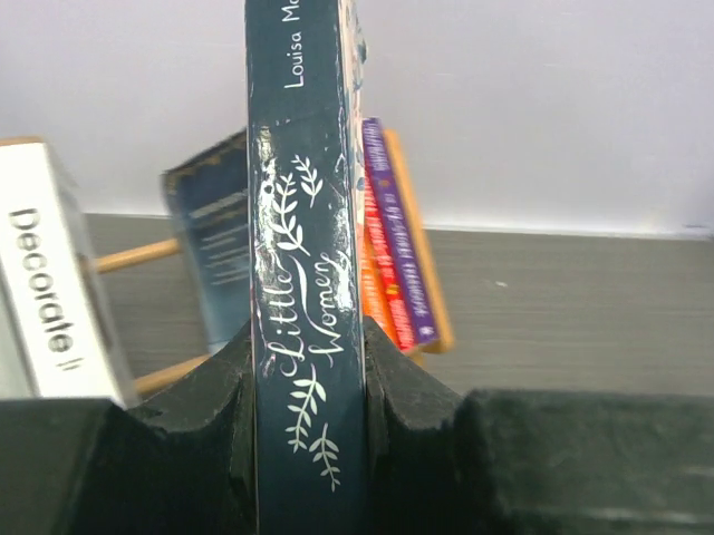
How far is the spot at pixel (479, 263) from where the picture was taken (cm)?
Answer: Its depth is about 68.3 cm.
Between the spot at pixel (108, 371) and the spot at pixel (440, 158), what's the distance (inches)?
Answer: Looks like 20.0 in.
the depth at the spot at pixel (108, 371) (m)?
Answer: The camera is 0.278 m from the spot at pixel (108, 371).
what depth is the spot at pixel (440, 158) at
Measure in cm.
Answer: The spot at pixel (440, 158) sits about 66.0 cm away.
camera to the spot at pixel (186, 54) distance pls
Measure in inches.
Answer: Approximately 21.0 in.
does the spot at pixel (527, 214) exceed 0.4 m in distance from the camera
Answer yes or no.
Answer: yes
